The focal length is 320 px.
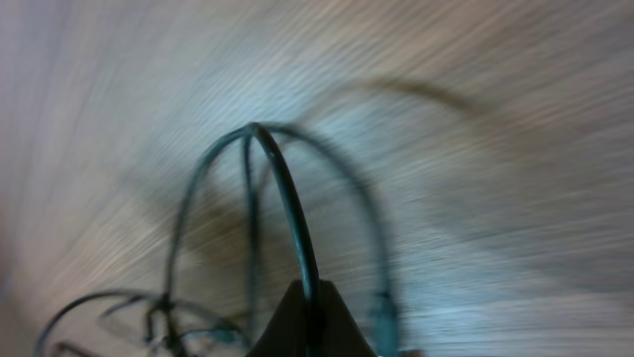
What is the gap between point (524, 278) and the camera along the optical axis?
4.17 inches

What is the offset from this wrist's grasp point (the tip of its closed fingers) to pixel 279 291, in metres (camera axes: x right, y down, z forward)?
(-0.019, 0.028, 0.082)

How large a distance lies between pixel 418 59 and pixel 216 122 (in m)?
0.103

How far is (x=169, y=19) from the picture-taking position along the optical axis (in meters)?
0.159

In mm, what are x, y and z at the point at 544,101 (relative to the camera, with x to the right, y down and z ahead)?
(64, -21, 89)

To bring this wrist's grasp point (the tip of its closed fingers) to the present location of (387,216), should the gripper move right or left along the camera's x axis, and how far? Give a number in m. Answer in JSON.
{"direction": "right", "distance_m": 0.029}

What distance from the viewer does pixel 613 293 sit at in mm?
94

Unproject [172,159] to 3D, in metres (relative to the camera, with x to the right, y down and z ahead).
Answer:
(-0.085, -0.011, 0.194)

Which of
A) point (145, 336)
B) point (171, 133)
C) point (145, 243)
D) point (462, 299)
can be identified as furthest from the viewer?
point (145, 336)

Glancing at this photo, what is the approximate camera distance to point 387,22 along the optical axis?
0.105 meters

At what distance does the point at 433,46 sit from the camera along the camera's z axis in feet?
0.326

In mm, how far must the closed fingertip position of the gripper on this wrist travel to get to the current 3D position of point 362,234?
47

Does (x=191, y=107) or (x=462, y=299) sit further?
(x=191, y=107)

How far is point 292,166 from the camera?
145mm

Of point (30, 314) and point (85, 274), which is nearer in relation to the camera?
point (85, 274)

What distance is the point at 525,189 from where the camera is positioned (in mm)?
98

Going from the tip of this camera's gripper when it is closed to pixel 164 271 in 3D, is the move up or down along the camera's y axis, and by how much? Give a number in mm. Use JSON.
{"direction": "down", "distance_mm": 37}

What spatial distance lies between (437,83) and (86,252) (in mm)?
372

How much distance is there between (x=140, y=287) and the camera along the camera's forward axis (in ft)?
0.924

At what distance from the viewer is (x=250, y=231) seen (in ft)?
0.575

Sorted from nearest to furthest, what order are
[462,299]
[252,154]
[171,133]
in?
[462,299] < [252,154] < [171,133]

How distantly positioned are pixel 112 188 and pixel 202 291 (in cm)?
11.1

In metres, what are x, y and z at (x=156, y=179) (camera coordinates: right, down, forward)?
(-0.104, 0.002, 0.212)

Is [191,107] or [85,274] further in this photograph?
[85,274]

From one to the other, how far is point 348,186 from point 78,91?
222 millimetres

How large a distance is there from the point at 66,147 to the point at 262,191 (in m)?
0.223

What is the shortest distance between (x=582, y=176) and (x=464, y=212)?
0.034m
